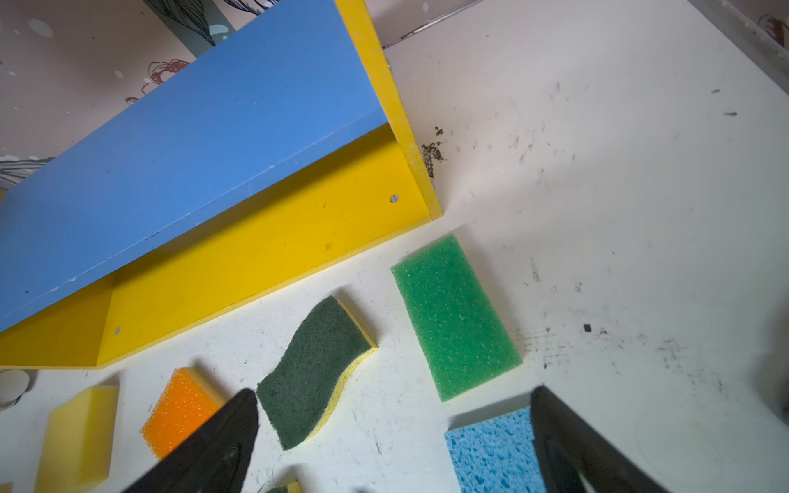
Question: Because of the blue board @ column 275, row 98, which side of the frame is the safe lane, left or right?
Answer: right

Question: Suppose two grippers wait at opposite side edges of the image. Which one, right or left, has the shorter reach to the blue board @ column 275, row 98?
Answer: left

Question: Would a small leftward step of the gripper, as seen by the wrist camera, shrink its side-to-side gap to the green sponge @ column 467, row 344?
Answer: no

